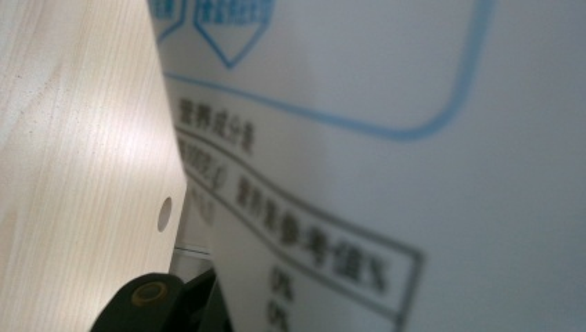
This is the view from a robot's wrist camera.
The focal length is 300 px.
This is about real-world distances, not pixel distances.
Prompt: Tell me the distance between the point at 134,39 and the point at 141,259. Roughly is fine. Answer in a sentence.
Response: I'd say 10 in.

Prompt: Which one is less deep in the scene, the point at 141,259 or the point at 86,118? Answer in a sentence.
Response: The nearer one is the point at 86,118.

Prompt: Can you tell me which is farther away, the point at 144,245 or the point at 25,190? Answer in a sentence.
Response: My answer is the point at 144,245.

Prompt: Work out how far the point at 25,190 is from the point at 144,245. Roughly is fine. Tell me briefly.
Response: Approximately 8 in.

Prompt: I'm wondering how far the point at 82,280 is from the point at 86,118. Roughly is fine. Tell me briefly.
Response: Somewhere around 5 in.

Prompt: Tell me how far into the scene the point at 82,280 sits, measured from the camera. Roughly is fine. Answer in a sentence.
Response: I'd estimate 10 in.

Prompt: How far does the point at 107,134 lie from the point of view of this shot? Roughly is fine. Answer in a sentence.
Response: That's 10 in.

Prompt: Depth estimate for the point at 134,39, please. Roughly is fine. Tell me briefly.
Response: 10 in or so.

